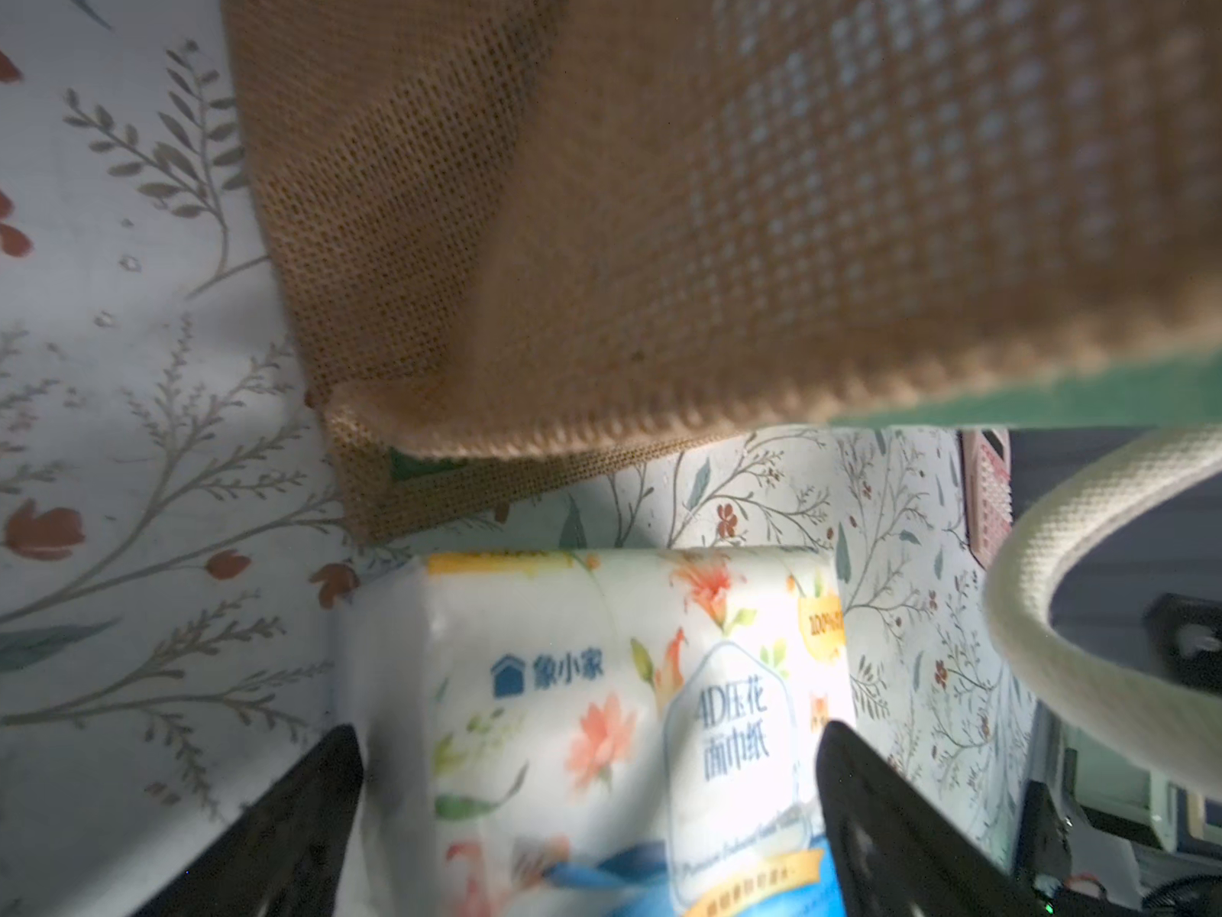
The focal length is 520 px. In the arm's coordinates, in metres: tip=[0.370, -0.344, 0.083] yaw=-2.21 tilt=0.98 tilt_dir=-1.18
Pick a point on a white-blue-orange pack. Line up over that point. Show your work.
White-blue-orange pack: at (593, 714)
Where the gripper would land: (587, 748)
Offset right in the picture ≈ -0.003 m
Offset up in the picture ≈ 0.006 m
Picture right, in the arm's axes = (cos(yaw), sin(yaw)) = (cos(-2.21), sin(-2.21)) = (-0.597, -0.803)
Picture up, in the arm's axes = (-sin(yaw), cos(yaw)) = (0.803, -0.597)
Move = offset right · picture right + offset up · picture up = -0.003 · (-0.597, -0.803) + 0.006 · (0.803, -0.597) = (0.007, -0.001) m
Target = tip + move = (0.370, -0.344) + (0.007, -0.001) = (0.377, -0.345) m
Distance to move = √(0.007² + (-0.001)²) = 0.007 m
Lined up before the move (within 0.02 m)? 0.007 < 0.02, so yes
